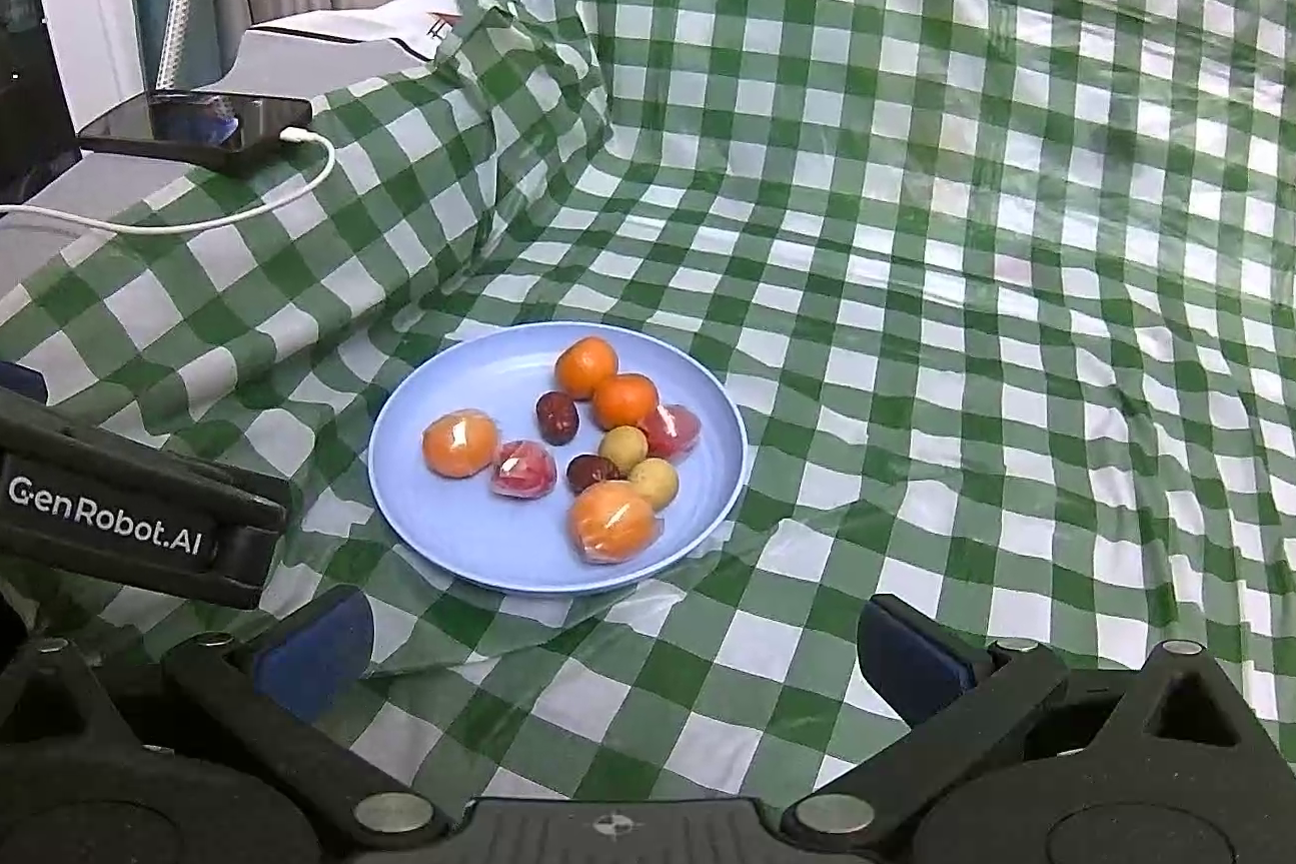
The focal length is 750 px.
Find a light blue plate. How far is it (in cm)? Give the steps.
Position in the image: (485, 538)
Edge pixels: (368, 458), (748, 458)
Span in the image = 748 - 368 = 380 px
Real span: about 19.8 cm
Distance from the camera = focal length * real span / span in the image = 750 * 19.8 / 380 = 39.1 cm
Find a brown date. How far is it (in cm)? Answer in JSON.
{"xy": [558, 415], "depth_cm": 41.1}
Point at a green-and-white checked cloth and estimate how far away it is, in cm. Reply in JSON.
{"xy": [992, 122], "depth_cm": 55.2}
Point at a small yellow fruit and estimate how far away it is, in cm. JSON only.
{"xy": [624, 448], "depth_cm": 38.8}
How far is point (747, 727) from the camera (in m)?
0.295
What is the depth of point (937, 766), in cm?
6.3
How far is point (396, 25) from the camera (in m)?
0.514
